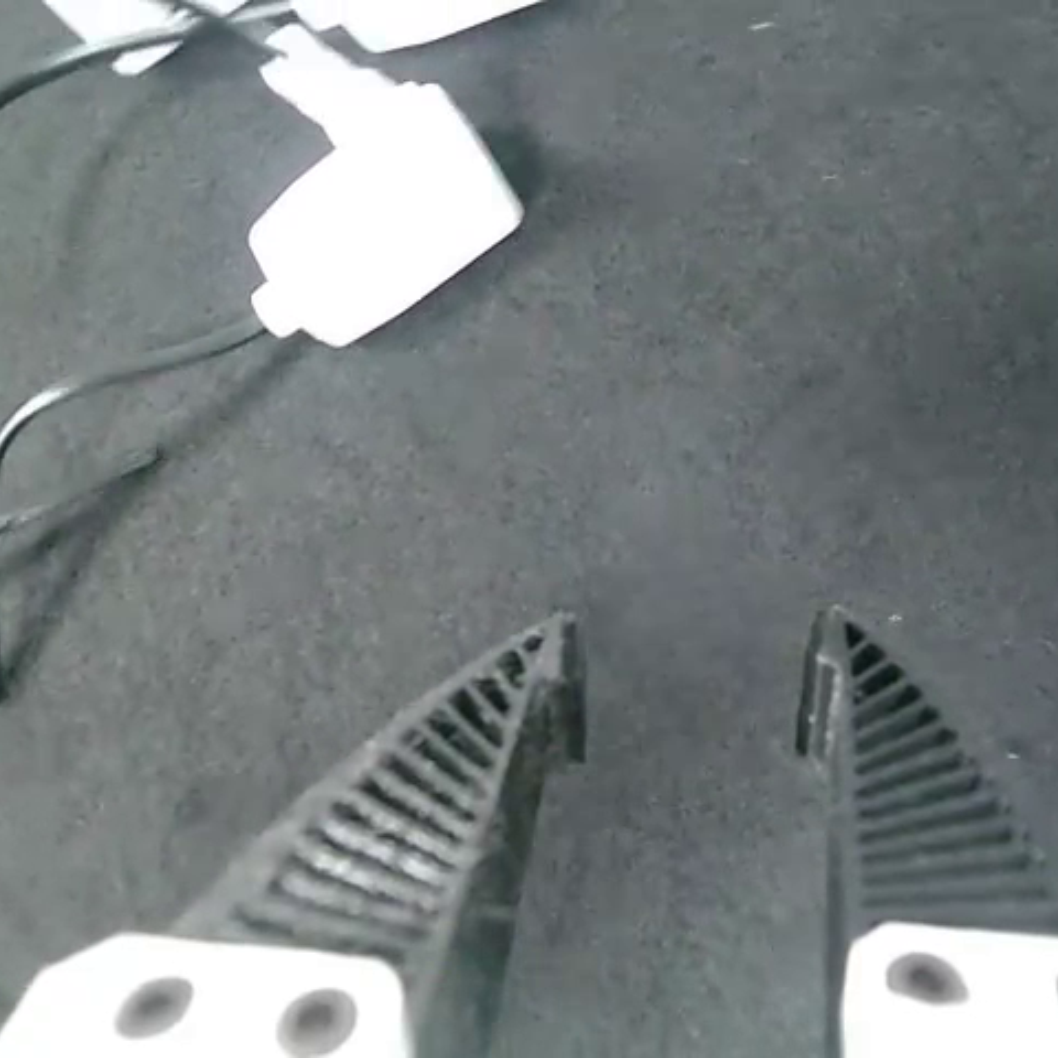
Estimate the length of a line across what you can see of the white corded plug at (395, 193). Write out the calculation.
Real size ≈ 4.7 cm
Opposite edges: (291, 185), (518, 203)
Size in pixels = √((518 - 291)² + (203 - 185)²) = 228 px
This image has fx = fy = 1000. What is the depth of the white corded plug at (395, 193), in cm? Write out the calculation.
Depth = focal length × real size / size in pixels = 1000 × 4.7 / 228 = 20.6 cm
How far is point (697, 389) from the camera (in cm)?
19.5
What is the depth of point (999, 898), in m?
0.088
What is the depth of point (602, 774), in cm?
19.4
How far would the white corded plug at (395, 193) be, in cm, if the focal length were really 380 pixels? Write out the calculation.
Depth = focal length × real size / size in pixels = 380 × 4.7 / 228 = 7.8 cm
